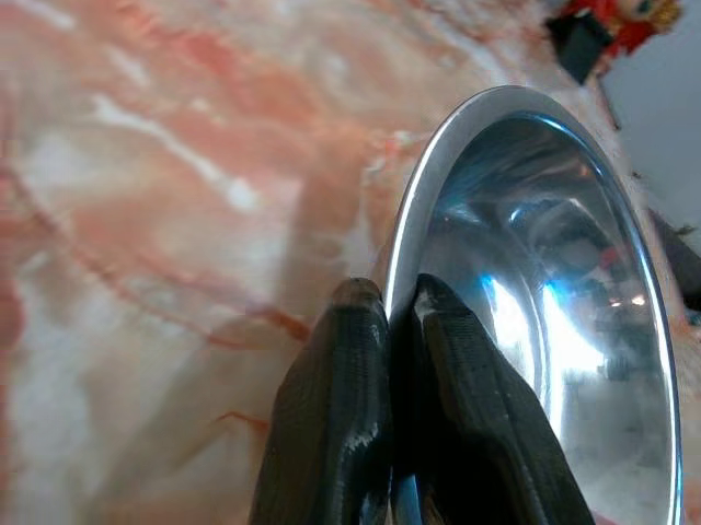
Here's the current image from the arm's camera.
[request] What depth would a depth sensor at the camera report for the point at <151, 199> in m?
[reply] Around 0.170 m
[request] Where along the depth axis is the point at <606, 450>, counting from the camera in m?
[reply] Around 0.186 m
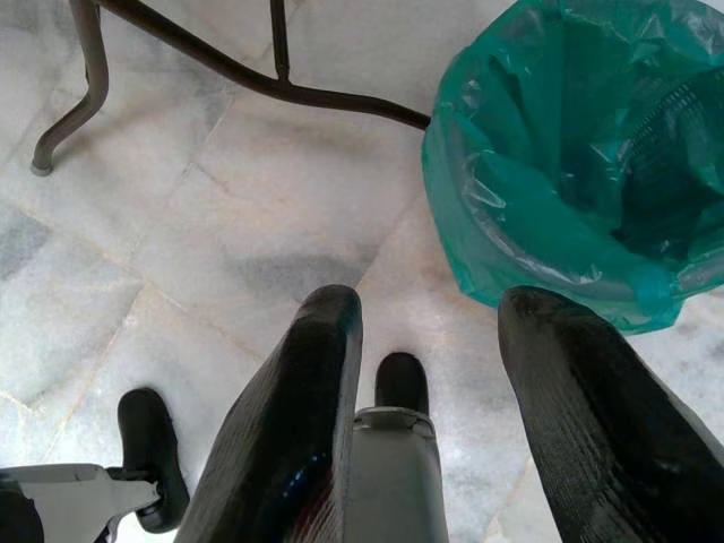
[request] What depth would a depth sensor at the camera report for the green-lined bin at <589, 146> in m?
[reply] Around 0.520 m
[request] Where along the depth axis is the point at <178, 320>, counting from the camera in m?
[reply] Around 0.667 m
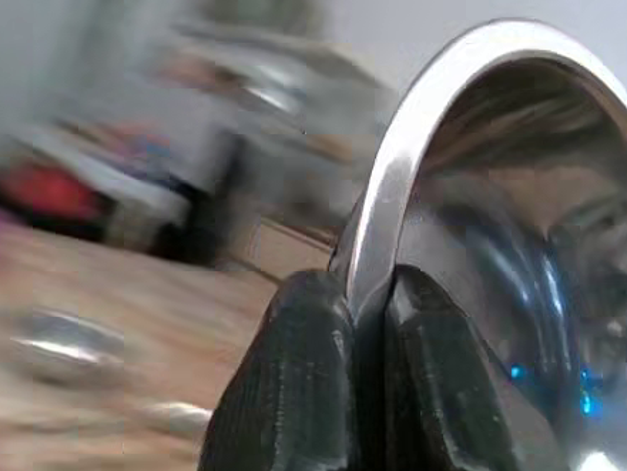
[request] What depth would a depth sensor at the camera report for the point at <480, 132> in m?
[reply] Around 0.149 m
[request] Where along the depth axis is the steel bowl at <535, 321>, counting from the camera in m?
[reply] Around 0.186 m
